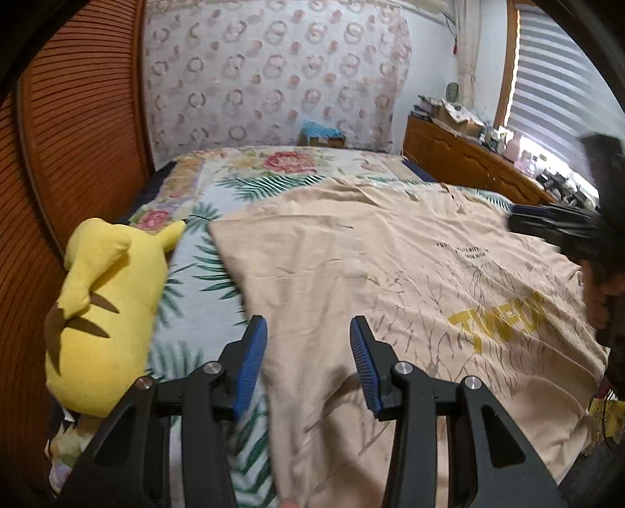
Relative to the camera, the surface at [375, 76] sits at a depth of 156.3 cm.
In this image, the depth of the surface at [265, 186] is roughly 33.5 cm.
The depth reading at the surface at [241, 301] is 18.4 cm.
